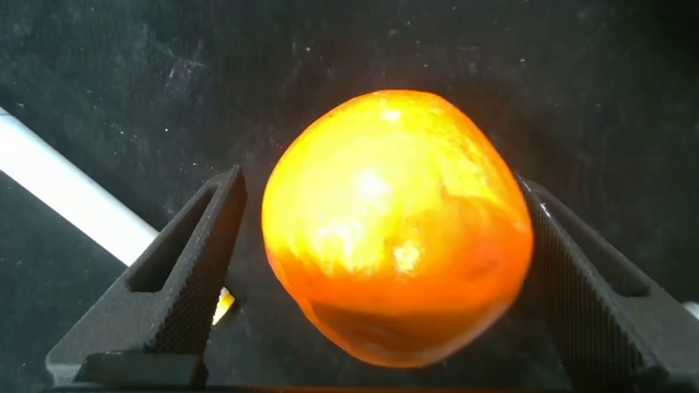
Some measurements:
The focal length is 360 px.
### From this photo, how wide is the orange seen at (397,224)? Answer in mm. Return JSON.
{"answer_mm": 60}

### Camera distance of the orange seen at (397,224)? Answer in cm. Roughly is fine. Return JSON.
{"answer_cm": 7}

